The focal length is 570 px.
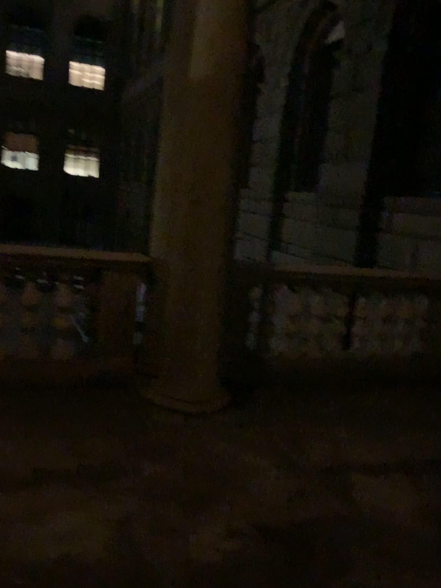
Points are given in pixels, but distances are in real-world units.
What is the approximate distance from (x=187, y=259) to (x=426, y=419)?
220 centimetres

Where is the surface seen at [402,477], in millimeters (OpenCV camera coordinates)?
(1057, 1064, 3347)

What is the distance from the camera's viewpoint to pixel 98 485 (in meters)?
2.93

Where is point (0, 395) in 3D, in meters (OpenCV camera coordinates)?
(-1.49, 0.69, 3.94)

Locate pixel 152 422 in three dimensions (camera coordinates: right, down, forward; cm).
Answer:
(-45, 84, 380)

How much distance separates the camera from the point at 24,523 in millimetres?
2561

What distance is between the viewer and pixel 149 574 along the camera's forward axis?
2.30 metres

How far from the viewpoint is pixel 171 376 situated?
385 cm

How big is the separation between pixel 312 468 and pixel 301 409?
0.94 meters

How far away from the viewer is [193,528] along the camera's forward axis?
264 centimetres

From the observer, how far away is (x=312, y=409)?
429cm

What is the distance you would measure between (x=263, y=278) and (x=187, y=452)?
166 cm

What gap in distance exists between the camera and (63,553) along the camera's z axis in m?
2.39

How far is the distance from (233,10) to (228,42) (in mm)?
188

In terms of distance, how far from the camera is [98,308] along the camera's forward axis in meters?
4.25

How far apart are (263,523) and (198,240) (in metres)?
1.70

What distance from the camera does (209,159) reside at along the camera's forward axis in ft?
11.7
